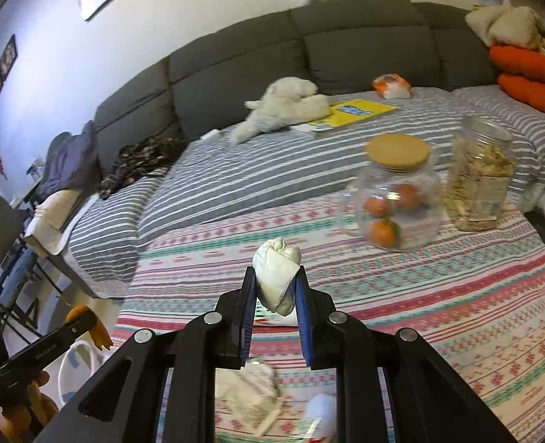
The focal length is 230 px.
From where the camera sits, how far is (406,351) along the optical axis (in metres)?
0.053

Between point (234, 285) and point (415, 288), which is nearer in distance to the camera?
point (415, 288)

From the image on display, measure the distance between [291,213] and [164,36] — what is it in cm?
114.3

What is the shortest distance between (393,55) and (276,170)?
722mm

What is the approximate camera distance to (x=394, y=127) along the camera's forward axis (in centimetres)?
40.7

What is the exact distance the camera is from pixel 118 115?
34.37 inches

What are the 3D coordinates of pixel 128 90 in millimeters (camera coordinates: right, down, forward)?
(-720, -648, 844)

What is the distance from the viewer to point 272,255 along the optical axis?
0.379 feet

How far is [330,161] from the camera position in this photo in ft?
1.337

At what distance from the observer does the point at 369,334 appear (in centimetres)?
6.3

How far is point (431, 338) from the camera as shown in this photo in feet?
0.586

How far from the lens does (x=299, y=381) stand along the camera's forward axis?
20.1 cm

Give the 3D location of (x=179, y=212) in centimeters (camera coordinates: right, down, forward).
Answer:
(-20.7, -1.9, 48.8)

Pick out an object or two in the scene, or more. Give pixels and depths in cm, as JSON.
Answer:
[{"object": "cork lid", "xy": [397, 150], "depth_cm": 23.7}, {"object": "yellow book", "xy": [354, 112], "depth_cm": 51.8}, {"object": "white plush toy", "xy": [283, 105], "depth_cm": 54.5}, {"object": "crumpled white tissue", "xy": [276, 273], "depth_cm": 11.0}, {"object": "grey sofa", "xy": [317, 45], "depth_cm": 67.7}]

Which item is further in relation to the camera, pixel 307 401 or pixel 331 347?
pixel 307 401

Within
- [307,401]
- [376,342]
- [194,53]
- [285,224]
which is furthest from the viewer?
[194,53]

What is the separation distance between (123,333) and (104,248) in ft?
1.251

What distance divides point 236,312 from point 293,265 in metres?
0.041
